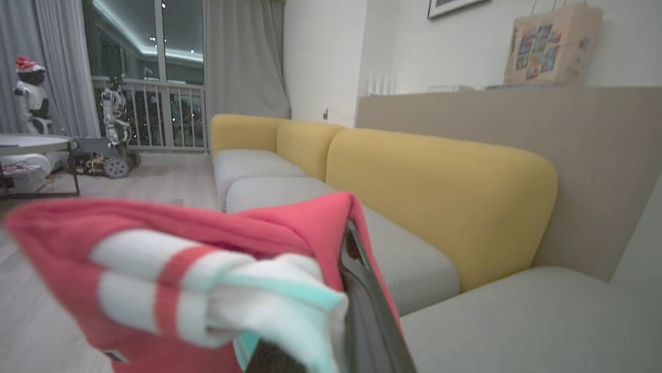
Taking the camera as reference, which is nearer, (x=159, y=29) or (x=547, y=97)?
(x=547, y=97)

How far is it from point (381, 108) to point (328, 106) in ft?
2.769

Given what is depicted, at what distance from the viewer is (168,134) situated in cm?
329.2

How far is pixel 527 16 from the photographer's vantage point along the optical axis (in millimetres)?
1156

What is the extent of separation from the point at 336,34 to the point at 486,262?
2084 millimetres

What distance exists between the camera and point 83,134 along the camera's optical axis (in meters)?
2.707

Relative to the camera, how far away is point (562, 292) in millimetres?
605

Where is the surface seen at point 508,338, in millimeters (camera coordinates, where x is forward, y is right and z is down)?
(464, 326, 277)

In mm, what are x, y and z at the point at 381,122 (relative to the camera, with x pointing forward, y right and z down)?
(1584, 316, -398)

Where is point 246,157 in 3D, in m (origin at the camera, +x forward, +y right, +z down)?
(2.010, -0.651, -0.227)

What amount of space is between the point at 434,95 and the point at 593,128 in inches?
24.85

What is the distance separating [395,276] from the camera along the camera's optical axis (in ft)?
2.140

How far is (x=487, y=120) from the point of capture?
972 mm

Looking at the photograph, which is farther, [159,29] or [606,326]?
[159,29]

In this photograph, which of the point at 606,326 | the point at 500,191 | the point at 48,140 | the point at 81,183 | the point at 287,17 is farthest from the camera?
the point at 287,17

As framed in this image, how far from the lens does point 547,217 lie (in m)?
0.693

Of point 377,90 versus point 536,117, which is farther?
point 377,90

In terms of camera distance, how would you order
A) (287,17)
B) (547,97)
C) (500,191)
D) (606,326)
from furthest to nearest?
(287,17) > (547,97) > (500,191) > (606,326)

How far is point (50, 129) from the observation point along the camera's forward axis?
2.379m

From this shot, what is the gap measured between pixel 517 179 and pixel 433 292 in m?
0.367

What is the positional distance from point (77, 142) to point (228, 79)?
164.4cm

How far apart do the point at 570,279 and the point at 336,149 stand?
3.891 feet

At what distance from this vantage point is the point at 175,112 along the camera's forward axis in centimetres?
326.2
